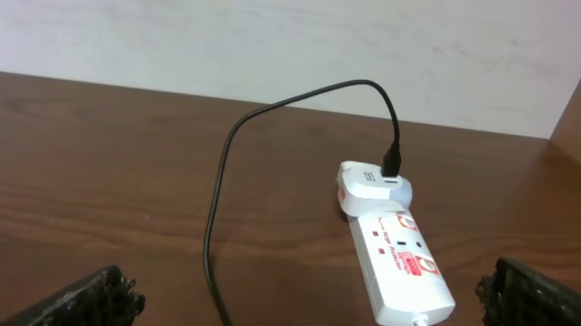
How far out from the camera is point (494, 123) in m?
0.65

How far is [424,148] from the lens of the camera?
21.89 inches

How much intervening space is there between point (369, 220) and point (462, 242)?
11.5 centimetres

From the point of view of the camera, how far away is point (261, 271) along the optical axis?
12.09 inches

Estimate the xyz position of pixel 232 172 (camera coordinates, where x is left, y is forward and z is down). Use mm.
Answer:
(67, 426, 11)

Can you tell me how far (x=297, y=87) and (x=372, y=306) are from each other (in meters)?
0.40

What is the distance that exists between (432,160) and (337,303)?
0.32 m

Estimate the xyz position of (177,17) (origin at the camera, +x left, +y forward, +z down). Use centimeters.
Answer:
(17.0, 54.5, -21.9)

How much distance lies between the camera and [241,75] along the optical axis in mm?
593

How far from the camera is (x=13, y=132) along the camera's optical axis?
0.44 metres

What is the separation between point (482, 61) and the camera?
0.59m

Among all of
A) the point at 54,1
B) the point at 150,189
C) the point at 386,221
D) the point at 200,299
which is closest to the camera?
the point at 200,299

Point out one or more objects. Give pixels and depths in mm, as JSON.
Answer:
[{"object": "socket", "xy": [398, 260], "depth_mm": 307}, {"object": "white adapter", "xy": [370, 183], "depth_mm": 350}]

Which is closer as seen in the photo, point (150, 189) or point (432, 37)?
point (150, 189)

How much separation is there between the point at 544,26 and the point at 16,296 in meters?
0.74

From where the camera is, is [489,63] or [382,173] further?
[489,63]

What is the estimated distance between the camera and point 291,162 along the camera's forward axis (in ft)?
1.52

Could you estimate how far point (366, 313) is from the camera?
28.4cm
